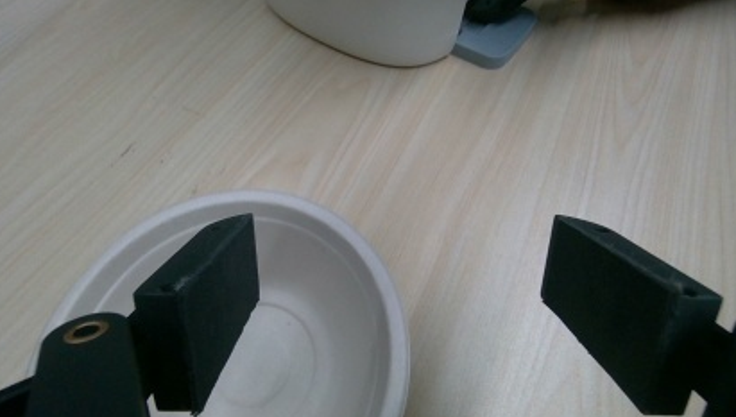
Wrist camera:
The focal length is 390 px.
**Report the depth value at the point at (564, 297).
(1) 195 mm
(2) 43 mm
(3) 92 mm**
(3)

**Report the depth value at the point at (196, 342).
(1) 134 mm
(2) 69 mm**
(2)

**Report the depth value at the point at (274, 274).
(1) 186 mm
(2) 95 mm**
(1)

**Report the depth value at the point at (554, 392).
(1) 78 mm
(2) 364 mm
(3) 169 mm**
(3)

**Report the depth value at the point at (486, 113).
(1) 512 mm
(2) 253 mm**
(2)

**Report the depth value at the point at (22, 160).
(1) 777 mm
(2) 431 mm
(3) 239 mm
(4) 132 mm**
(3)

